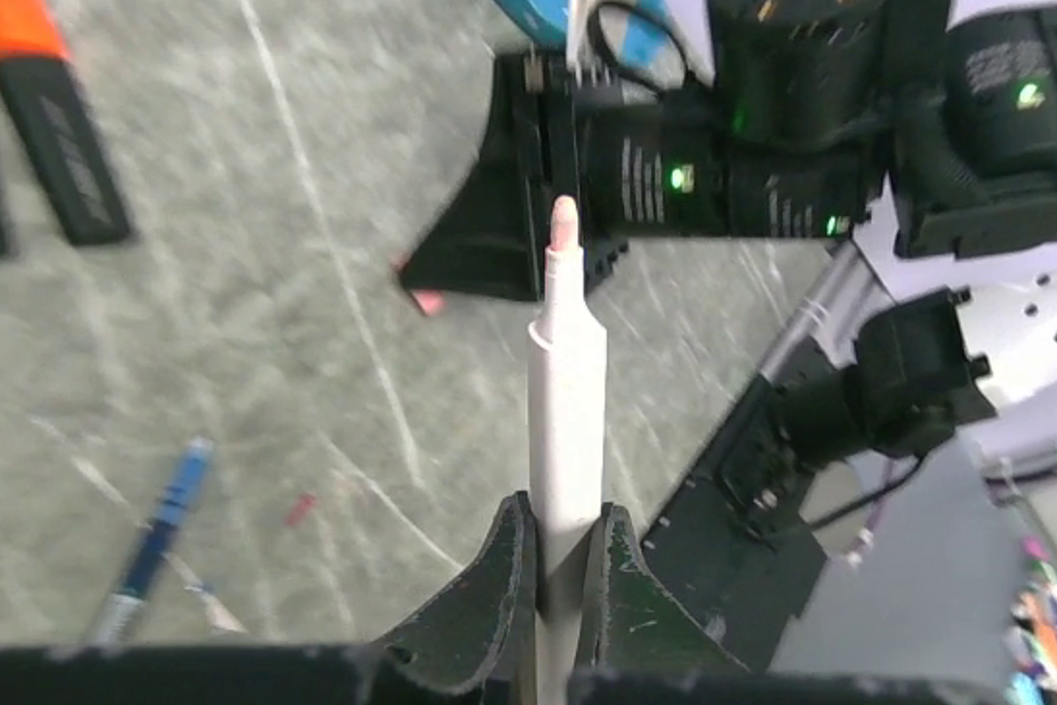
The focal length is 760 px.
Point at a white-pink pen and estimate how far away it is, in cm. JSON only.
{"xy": [565, 333], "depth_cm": 11.2}
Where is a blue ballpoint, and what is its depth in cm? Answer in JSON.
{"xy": [114, 622], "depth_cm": 24.2}
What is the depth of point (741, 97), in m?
0.243
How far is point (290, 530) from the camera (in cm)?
29.8
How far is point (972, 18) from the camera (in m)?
0.273
